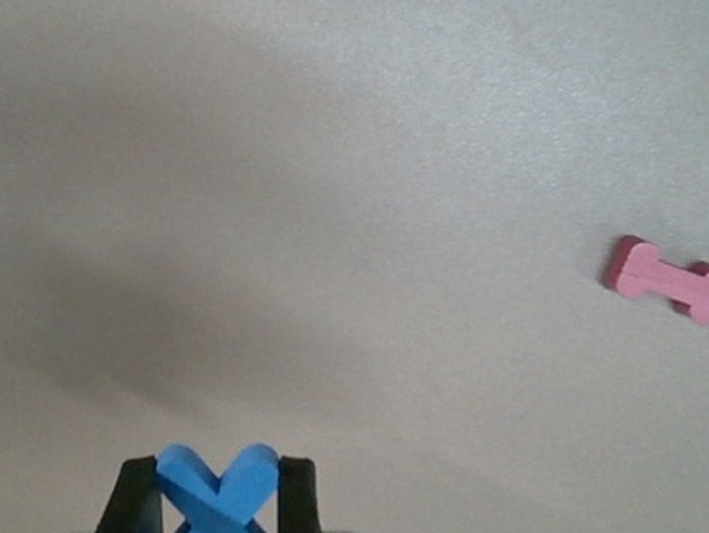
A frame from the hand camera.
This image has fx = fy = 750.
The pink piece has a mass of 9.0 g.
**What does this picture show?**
A dark two-fingered gripper holds a blue X-shaped piece above a plain greyish surface, with a pink piece lying at the right edge.

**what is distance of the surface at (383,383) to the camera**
9.1 in

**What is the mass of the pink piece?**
9.0 g

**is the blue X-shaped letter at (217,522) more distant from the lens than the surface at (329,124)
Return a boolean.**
false

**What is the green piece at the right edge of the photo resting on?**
The piece at the right edge is pink, not green, and it rests on a plain greyish surface.

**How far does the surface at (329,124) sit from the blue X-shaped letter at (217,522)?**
4.4 in

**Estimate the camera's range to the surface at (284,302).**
8.7 in

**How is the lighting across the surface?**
Dim and uneven, with soft shadows

